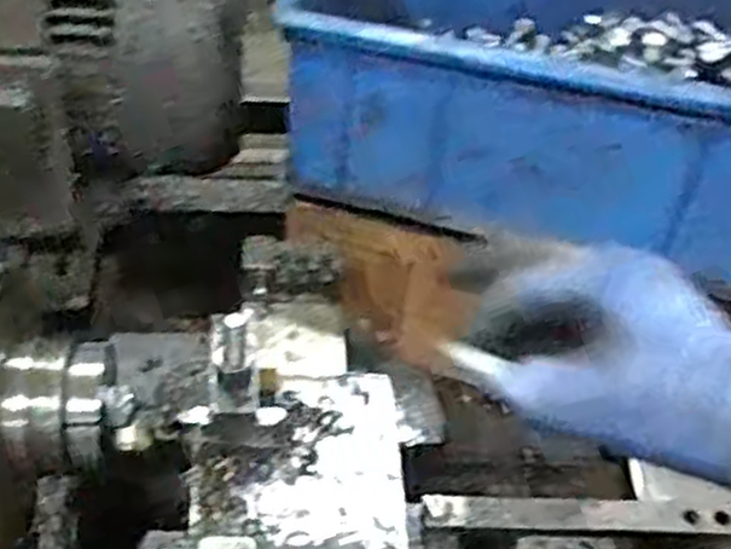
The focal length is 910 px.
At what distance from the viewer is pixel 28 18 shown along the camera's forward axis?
2.156 ft

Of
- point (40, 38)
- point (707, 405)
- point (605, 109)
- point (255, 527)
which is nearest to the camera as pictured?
point (707, 405)

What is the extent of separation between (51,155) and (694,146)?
0.424 metres

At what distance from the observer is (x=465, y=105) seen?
60.0 cm

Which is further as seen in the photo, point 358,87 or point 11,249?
point 11,249

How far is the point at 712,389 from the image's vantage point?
315 mm

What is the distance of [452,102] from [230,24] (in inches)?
8.69

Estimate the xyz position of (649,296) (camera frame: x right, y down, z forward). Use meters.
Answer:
(0.099, 0.009, 0.338)

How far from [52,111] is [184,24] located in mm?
119

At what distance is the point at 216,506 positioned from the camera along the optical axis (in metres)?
0.464

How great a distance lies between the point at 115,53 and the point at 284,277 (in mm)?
222

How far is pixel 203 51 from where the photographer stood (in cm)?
68.5

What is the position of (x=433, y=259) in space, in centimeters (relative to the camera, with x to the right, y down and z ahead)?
(5.0, -1.1, 71.1)

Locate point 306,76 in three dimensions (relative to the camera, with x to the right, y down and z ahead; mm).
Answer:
(-42, -134, 627)

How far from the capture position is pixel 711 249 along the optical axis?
61.5cm

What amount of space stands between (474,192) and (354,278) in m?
0.136

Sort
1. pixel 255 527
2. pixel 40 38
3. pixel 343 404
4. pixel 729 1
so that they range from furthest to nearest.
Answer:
pixel 729 1 → pixel 40 38 → pixel 343 404 → pixel 255 527

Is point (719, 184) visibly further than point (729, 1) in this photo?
No

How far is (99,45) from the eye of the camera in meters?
0.675

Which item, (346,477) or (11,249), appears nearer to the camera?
(346,477)

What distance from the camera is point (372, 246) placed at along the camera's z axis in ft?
2.363

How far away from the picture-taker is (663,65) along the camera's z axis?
2.326ft

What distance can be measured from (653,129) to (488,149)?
9.9cm
